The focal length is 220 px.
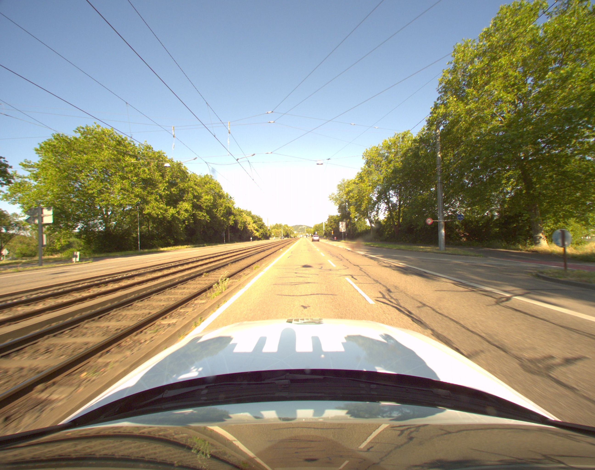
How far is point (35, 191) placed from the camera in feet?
91.5

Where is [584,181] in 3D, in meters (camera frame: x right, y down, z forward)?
(17.91, -3.26, 14.08)

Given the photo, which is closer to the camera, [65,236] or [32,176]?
[32,176]

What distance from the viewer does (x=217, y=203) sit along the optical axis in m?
56.1

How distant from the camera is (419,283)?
6.85 m

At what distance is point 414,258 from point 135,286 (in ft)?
46.8

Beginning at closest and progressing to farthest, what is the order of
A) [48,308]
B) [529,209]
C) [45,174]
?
1. [48,308]
2. [529,209]
3. [45,174]

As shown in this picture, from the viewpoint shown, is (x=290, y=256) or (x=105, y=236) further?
(x=105, y=236)

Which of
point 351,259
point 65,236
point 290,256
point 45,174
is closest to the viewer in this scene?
point 351,259

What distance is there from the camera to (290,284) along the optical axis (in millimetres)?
7099

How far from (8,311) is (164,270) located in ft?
20.9

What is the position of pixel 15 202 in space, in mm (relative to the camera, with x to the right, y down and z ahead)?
(-35934, -3870, 27903)

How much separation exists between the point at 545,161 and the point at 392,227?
29.5 m

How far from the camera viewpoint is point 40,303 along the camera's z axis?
20.5 feet

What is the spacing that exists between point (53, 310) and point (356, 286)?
303 inches

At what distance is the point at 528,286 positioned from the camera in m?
6.29

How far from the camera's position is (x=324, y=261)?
1325cm

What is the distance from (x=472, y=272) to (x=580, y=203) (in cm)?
1408

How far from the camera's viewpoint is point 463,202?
22.0 meters

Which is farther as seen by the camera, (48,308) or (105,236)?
(105,236)

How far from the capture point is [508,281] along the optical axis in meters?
6.90

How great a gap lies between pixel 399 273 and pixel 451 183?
17588 millimetres

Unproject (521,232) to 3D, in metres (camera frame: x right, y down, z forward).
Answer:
(21.34, -0.09, 21.60)
